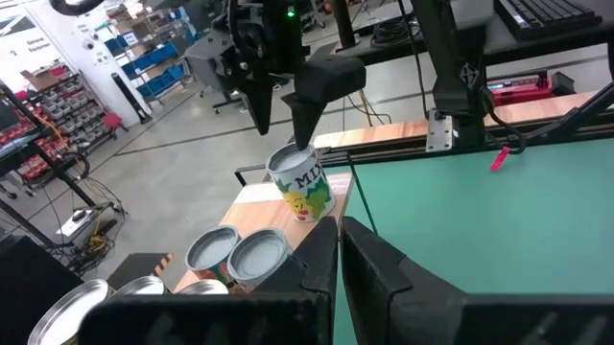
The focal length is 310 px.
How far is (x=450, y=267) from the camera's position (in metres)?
0.433

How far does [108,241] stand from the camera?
106.37 inches

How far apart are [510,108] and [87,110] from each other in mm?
6091

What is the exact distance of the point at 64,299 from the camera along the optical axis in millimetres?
282

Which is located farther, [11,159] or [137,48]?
[137,48]

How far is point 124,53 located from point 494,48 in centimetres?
595.6

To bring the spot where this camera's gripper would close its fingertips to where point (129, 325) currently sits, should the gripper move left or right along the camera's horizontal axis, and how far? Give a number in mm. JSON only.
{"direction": "left", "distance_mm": 31}

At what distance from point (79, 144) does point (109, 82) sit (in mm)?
1143

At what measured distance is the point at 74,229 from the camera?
271.7 cm

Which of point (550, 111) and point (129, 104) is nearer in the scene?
point (550, 111)

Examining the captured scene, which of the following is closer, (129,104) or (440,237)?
(440,237)

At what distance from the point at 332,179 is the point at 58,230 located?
3338 millimetres

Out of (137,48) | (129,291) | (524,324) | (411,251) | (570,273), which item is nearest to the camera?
(524,324)

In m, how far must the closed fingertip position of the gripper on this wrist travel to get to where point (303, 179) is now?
0.255

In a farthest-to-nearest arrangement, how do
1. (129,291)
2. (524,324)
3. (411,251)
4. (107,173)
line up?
(107,173)
(411,251)
(129,291)
(524,324)

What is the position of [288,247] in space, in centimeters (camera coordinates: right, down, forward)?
(-2.1, 7.0, 29.9)

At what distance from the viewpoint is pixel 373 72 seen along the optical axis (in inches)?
144.73

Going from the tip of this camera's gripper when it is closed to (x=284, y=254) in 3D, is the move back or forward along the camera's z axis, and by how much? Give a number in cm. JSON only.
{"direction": "forward", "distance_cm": 18.2}

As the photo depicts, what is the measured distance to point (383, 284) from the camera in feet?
0.201

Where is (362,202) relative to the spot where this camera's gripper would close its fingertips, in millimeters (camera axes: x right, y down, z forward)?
(92, 34, 496)

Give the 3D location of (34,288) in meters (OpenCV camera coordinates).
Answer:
(-1.736, 0.716, 1.936)

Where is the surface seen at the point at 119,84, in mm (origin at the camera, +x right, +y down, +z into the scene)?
(-3222, -1535, 5214)

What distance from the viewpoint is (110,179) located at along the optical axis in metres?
3.946

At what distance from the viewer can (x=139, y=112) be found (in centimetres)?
544.0

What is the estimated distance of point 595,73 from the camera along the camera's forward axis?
2029 mm

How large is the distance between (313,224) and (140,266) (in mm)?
2267

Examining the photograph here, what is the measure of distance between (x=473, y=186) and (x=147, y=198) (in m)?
3.220
